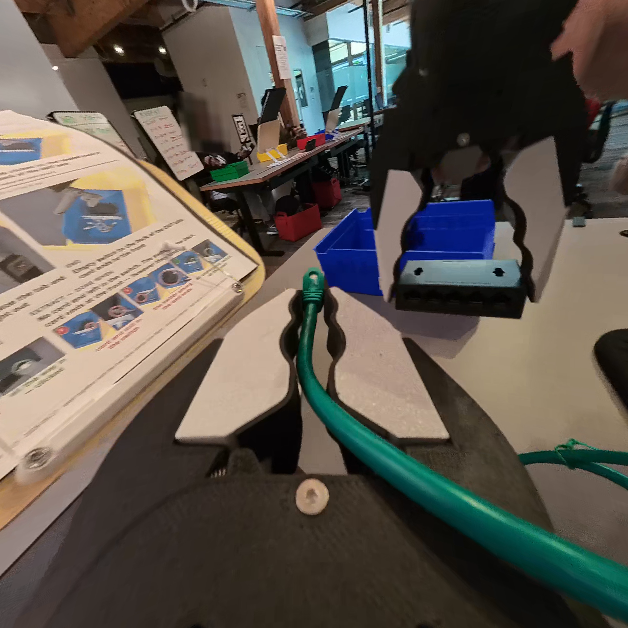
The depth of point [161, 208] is 0.306 m.
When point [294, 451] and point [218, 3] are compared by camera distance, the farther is point [218, 3].
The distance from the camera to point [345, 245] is 0.609 m.
